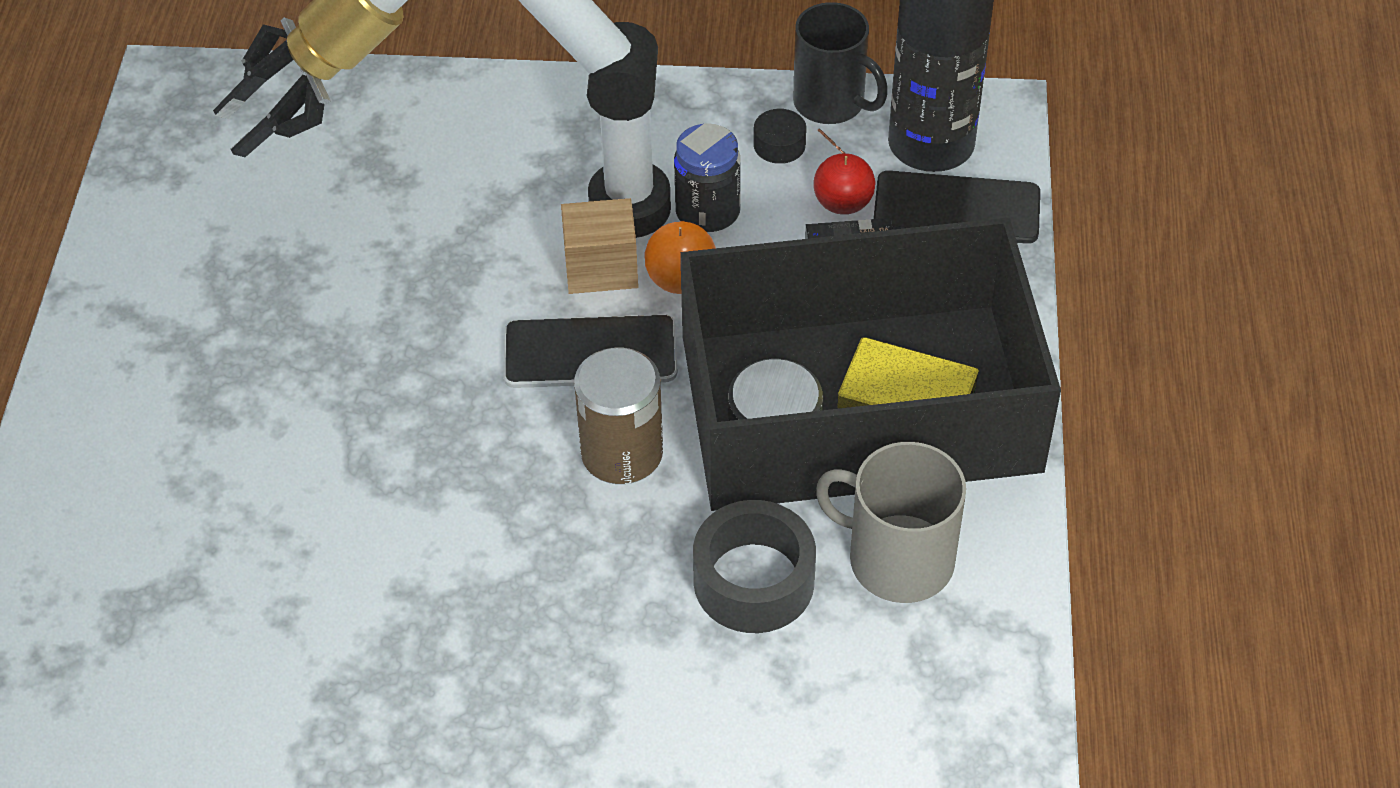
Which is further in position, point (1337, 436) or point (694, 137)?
point (1337, 436)

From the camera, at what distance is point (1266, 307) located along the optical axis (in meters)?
2.83

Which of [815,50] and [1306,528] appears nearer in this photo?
[815,50]

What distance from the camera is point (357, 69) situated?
7.295ft

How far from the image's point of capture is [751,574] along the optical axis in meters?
1.83

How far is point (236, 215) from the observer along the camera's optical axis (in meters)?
2.10

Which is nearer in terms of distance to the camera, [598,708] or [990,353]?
[598,708]

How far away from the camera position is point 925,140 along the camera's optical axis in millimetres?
2092

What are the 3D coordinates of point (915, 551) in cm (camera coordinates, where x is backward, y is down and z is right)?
(-175.3, 13.0, 17.7)

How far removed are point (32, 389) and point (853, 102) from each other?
2.776ft

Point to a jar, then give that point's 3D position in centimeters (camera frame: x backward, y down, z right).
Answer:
(707, 177), at (-201.5, -20.5, 0.7)

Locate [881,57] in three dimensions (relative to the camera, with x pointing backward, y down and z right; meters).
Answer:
(-3.126, -0.494, 0.267)

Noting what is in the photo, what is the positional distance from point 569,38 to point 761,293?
11.38 inches

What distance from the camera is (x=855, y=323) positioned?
2001 mm

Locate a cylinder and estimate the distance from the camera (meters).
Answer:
[779, 136], 2.120 meters

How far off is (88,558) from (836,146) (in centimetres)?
82.9

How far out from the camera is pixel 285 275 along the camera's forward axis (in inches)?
80.70

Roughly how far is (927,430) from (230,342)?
66.5 cm

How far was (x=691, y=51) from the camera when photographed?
3.14 metres
